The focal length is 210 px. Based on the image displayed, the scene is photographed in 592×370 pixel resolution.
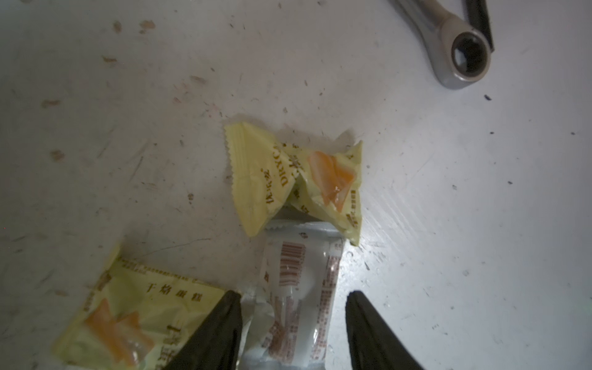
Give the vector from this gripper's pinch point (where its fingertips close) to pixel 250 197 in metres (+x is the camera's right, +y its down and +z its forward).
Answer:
(-0.021, -0.045, 0.002)

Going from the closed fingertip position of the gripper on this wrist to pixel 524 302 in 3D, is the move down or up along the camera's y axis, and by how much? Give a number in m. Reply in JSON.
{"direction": "down", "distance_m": 0.028}

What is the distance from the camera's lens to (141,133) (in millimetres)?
108

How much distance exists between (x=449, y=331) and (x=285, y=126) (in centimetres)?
16.5

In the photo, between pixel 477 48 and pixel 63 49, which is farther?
pixel 477 48

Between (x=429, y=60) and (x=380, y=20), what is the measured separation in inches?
1.52

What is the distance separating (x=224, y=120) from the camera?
0.114m

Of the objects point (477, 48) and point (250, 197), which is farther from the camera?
point (477, 48)

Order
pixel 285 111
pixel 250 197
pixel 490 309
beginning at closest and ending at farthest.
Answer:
pixel 250 197, pixel 285 111, pixel 490 309

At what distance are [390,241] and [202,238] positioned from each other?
0.367 feet

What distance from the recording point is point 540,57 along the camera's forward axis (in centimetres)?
14.2

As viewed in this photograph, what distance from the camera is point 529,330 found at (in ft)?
0.481

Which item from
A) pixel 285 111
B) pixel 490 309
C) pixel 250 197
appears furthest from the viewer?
pixel 490 309

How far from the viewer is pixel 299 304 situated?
0.105m

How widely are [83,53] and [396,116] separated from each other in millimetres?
172

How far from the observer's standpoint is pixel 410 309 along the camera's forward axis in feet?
0.436

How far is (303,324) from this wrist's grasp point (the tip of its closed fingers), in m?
0.020

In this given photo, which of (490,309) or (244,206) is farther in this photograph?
(490,309)

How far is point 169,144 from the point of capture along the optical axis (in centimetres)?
11.0

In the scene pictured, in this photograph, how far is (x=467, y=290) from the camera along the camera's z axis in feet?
0.454

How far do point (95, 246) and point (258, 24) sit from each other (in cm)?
14.1

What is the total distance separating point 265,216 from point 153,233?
0.066 metres

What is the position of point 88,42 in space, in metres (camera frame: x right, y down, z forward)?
(-0.104, -0.067, 0.104)

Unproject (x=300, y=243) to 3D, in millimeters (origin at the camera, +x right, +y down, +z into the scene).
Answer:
(2, 28, 105)

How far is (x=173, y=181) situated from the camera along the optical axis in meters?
0.111

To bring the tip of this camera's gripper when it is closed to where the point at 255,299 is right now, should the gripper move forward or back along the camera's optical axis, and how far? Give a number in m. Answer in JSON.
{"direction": "forward", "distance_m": 0.024}

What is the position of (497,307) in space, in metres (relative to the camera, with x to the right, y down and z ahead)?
(0.139, 0.080, 0.142)
